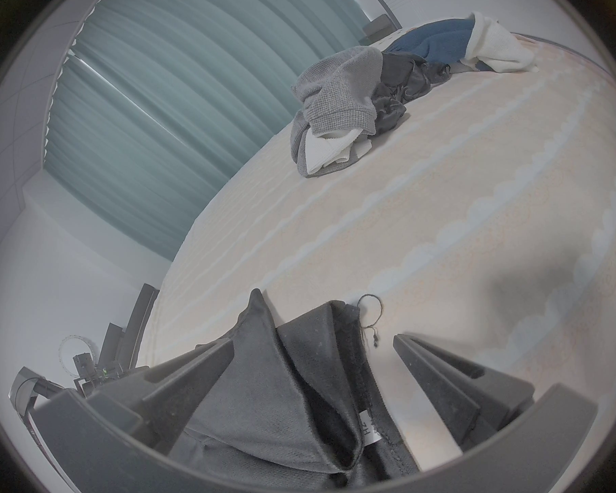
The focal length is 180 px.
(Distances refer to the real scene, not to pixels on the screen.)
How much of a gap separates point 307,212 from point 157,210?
7.067 feet

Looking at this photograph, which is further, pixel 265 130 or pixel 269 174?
pixel 265 130

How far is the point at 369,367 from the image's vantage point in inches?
3.51

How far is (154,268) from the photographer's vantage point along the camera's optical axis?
189.0cm

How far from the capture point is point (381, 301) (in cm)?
10.9

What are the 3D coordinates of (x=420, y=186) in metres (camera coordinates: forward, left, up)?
(0.134, -0.097, 0.052)

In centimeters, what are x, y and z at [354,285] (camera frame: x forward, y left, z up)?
(12.9, -3.5, -2.9)

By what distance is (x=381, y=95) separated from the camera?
0.713ft

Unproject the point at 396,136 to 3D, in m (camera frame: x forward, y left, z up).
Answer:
(0.194, -0.115, 0.144)

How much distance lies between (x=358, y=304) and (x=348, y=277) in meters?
0.024

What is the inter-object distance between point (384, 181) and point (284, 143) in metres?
0.583

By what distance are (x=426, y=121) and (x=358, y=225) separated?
0.179 metres

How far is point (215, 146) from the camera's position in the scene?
126.0 centimetres

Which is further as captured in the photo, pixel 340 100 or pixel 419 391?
pixel 340 100

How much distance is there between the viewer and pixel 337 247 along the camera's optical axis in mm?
160

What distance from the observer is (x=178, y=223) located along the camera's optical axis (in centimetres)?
172.3

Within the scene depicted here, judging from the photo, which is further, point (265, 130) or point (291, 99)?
point (265, 130)

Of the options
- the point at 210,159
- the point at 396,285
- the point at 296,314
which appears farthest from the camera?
the point at 210,159

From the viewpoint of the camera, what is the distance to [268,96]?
1.049m

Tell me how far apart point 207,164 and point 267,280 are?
5.291ft

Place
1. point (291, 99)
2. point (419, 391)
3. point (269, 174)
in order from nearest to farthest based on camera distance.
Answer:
point (419, 391) → point (269, 174) → point (291, 99)

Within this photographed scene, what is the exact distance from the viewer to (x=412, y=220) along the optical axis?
0.124m

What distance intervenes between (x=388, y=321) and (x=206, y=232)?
0.714m
